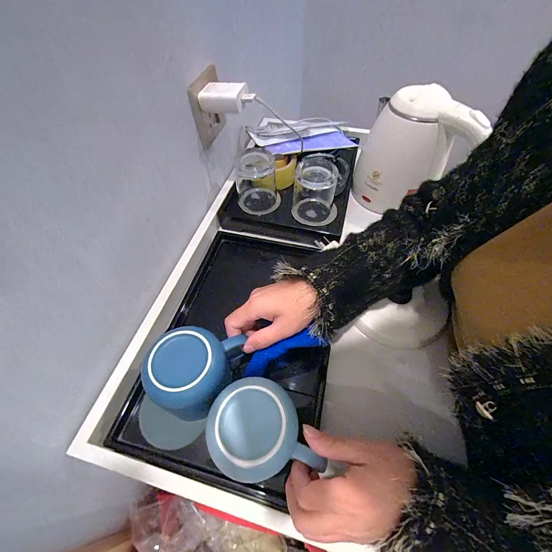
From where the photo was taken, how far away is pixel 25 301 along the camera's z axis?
0.216 m

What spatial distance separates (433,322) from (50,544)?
0.520 metres

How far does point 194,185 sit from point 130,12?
8.61 inches

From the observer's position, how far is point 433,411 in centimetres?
32.5

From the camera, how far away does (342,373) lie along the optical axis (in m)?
0.350

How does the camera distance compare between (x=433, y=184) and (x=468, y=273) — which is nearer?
(x=468, y=273)

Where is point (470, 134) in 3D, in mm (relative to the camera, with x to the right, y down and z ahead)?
(288, -210, 400)

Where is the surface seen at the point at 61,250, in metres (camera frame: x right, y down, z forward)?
(-0.187, -0.022, 0.236)

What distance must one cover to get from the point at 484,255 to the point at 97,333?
0.389 meters

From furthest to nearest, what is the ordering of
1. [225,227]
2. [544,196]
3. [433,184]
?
[225,227] → [433,184] → [544,196]

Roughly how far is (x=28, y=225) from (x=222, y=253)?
0.855ft

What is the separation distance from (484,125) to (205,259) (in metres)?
0.446

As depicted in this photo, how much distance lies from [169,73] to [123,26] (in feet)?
0.306

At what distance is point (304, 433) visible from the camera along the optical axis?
0.236 metres

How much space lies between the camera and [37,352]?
0.233 metres

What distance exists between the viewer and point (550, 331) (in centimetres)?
17.1

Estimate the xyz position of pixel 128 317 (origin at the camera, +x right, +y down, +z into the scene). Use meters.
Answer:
(-0.184, 0.052, 0.339)

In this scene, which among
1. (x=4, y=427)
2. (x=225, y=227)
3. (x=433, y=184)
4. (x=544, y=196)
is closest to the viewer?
(x=544, y=196)

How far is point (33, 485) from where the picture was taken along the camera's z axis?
0.257m

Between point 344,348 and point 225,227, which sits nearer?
point 344,348

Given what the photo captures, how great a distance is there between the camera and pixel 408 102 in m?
0.407

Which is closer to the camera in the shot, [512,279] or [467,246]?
[512,279]

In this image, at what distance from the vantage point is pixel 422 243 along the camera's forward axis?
0.969 ft
